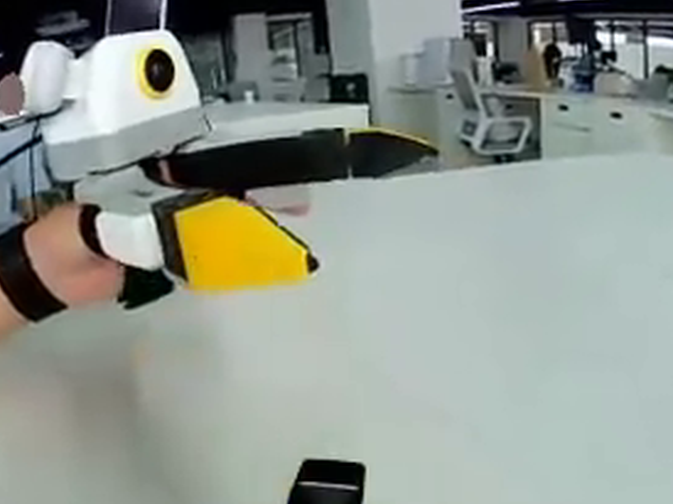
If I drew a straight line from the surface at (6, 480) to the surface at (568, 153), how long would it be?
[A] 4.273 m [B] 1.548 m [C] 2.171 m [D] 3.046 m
[D] 3.046 m
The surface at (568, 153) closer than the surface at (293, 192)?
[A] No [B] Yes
[A] No
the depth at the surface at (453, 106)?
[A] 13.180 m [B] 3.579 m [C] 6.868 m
[B] 3.579 m
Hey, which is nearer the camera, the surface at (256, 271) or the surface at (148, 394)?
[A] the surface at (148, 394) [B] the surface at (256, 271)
[B] the surface at (256, 271)
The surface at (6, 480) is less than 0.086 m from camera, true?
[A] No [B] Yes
[A] No
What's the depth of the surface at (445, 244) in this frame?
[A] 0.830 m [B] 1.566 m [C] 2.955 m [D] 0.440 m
[D] 0.440 m
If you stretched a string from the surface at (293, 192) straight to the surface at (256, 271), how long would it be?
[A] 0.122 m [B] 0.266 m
[A] 0.122 m
